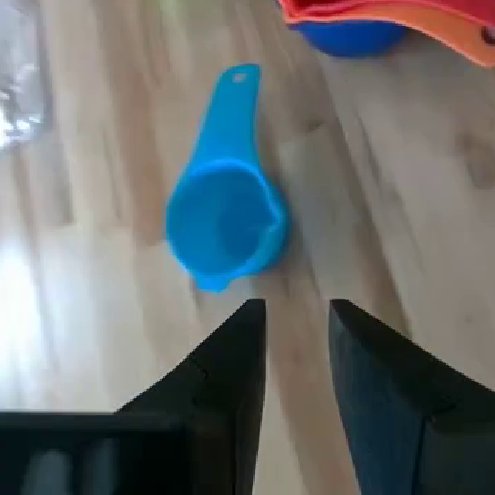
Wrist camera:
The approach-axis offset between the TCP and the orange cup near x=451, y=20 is 14.0 cm.
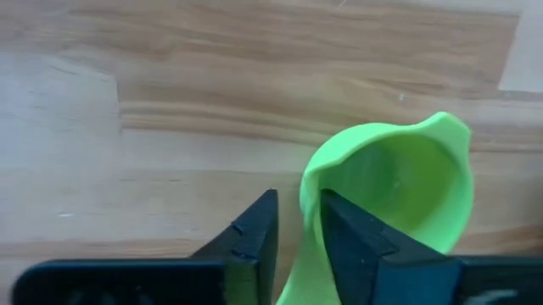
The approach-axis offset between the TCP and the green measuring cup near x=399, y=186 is 1.8 cm.
